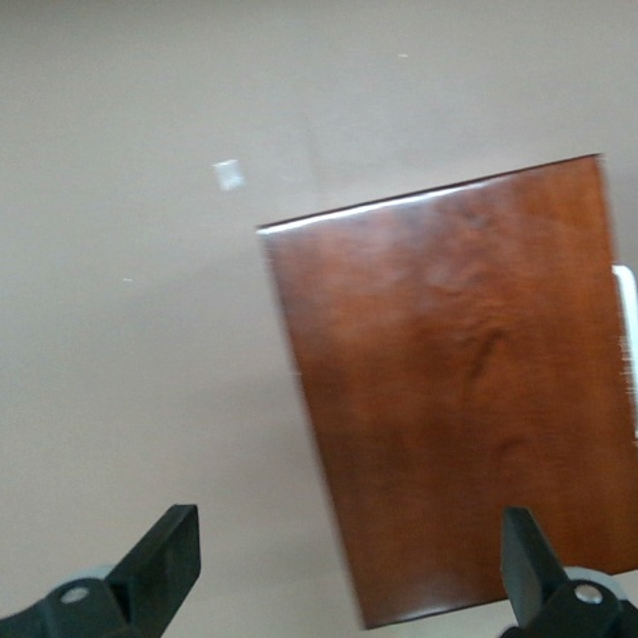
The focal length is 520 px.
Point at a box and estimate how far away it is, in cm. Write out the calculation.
Location: (467, 386)
Edges: (312, 428), (623, 359)
Apparent size = sqrt((623 - 312)^2 + (428 - 359)^2) = 319 px
Actual size ≈ 24.9 cm
Distance from the camera = focal length * actual size / apparent size = 520 * 24.9 / 319 = 40.6 cm
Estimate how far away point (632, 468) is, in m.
0.416
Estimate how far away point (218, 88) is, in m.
0.554
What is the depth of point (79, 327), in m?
0.588
